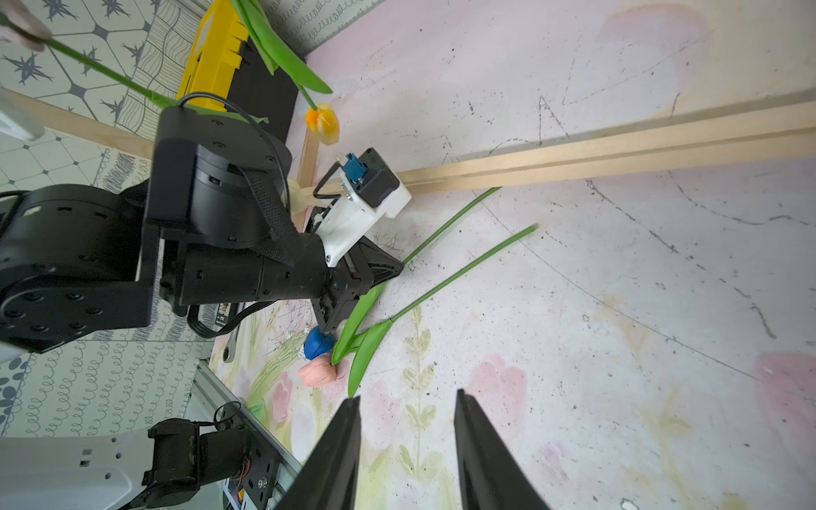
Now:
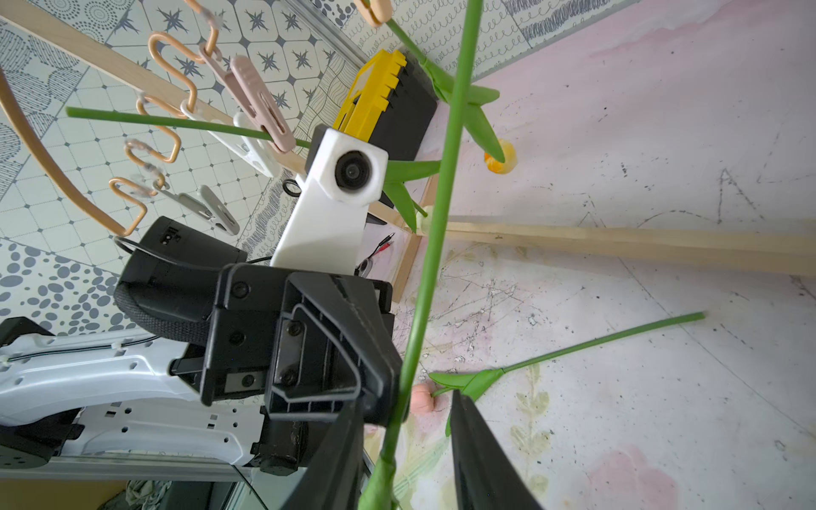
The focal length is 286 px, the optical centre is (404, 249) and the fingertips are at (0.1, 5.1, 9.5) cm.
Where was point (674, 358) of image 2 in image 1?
[517, 270]
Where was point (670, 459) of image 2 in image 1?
[520, 355]
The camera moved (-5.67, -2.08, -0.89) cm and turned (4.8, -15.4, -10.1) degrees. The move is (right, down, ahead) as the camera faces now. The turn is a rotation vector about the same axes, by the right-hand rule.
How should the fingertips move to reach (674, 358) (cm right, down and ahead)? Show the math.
Same point in image 1: (517, 270)
Lens distortion: small
With the camera's turn undone = (517, 270) rotated by (-4.8, 15.4, 10.1) degrees = (612, 330)
Parallax in x = 612 − 674 = -62 px
Pixels from centre = 612 − 404 = 208 px
Depth = (focal length × move right − pixels from centre × move ahead) / parallax = (286 × (-5.67) − 208 × (-0.89)) / (-62) = (-1621.62 − (-185.12)) / (-62) = -1436.5 / (-62) = 23.2 cm
Right of the camera ≈ 22.0 cm
Down from the camera ≈ 8.3 cm
Offset = (right, down, depth) − fingertips = (22.0, 8.3, 23.2) − (0.1, 5.1, 9.5) = (21.9, 3.2, 13.7) cm
Between the fingers? no
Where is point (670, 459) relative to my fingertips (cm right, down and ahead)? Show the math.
Same point in image 1: (520, 355)
Lens distortion: small
With the camera's turn undone = (520, 355) rotated by (-4.8, 15.4, 10.1) degrees = (602, 434)
Parallax in x = 602 − 670 = -68 px
Pixels from centre = 602 − 404 = 198 px
Depth = (focal length × move right − pixels from centre × move ahead) / parallax = (286 × (-5.67) − 198 × (-0.89)) / (-68) = (-1621.62 − (-176.22)) / (-68) = -1445.4 / (-68) = 21.3 cm
Right of the camera ≈ 19.9 cm
Down from the camera ≈ 14.7 cm
Offset = (right, down, depth) − fingertips = (19.9, 14.7, 21.3) − (0.1, 5.1, 9.5) = (19.8, 9.6, 11.8) cm
Between the fingers? no
